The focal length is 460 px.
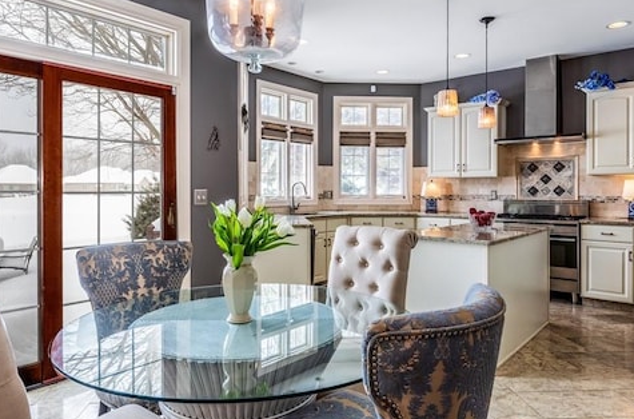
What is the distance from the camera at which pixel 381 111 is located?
677 centimetres

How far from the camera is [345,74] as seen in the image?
242 inches

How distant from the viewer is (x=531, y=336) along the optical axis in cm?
388

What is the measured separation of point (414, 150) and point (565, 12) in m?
2.97

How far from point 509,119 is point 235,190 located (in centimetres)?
392

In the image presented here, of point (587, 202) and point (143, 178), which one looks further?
point (587, 202)

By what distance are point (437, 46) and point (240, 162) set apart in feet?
8.40

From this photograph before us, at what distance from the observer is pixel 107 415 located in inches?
61.1

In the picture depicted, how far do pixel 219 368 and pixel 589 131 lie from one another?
508 cm

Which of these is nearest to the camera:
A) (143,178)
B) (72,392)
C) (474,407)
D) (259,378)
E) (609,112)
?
(474,407)

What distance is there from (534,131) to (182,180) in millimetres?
4174

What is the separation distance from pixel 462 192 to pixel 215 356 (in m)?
5.48

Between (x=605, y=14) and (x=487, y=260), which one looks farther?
(x=605, y=14)

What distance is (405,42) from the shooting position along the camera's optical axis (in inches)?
189

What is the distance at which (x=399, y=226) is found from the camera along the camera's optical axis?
243 inches

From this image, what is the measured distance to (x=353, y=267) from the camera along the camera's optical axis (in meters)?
2.61

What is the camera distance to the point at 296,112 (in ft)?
20.7

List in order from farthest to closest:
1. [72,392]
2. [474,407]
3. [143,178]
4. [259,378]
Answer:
1. [143,178]
2. [72,392]
3. [259,378]
4. [474,407]

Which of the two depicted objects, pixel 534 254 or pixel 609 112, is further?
pixel 609 112

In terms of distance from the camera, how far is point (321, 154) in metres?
6.54

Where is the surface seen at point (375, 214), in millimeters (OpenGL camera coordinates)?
(754, -54, -6018)

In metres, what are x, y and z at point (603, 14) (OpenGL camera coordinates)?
(2.49, 1.70, -4.01)

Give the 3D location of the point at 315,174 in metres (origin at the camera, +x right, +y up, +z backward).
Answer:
(-0.02, 0.50, -6.44)
